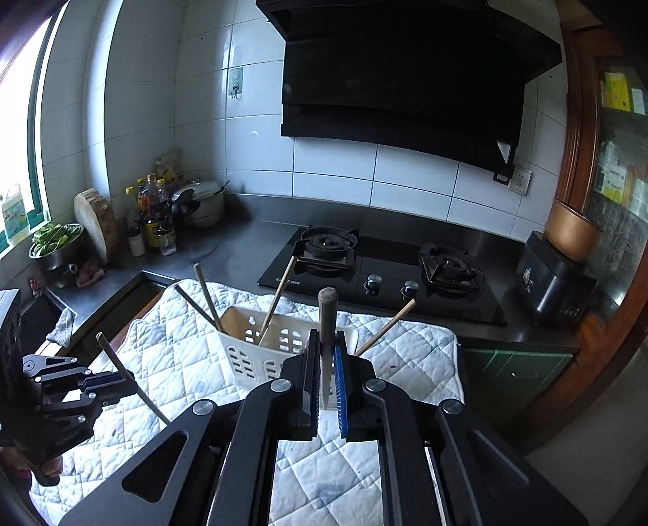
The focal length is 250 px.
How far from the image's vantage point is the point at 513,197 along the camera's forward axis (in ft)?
2.617

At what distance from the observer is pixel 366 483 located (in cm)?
26.4

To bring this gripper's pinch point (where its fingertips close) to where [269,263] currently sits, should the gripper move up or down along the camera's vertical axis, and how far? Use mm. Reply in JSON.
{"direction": "up", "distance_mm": 76}

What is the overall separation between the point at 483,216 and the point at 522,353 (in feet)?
1.973

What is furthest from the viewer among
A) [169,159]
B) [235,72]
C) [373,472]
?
[169,159]

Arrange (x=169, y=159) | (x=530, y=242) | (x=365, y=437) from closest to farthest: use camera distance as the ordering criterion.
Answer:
1. (x=365, y=437)
2. (x=530, y=242)
3. (x=169, y=159)

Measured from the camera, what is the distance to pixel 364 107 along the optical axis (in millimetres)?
713

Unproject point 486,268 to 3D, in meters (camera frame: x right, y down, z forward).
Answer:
(0.669, -0.027, 0.863)

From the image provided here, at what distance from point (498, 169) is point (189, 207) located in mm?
1208

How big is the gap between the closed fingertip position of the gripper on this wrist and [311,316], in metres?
0.441

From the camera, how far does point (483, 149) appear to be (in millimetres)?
695

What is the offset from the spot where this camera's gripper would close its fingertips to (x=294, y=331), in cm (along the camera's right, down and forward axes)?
(-4.4, 4.9, 24.0)

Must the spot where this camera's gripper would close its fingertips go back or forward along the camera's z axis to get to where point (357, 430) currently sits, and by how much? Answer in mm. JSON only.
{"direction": "back", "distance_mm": 67}

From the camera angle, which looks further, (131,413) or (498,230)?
(498,230)

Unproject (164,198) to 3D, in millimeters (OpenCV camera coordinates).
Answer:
(-607, -293, 782)

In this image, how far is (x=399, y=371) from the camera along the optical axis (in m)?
0.447

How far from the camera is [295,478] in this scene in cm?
27.0

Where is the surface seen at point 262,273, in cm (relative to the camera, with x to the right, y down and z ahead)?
(-18.4, -0.6, 74.3)

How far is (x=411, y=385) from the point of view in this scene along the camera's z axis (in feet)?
1.362

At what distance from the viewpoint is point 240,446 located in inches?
1.97

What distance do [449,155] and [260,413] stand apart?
953 mm

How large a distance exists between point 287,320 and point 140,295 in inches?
27.59

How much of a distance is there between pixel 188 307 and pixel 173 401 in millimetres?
264

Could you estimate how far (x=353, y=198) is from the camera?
994 mm

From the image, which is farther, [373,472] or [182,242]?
[182,242]

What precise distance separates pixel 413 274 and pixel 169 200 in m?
0.945

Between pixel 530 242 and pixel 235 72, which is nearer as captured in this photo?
pixel 530 242
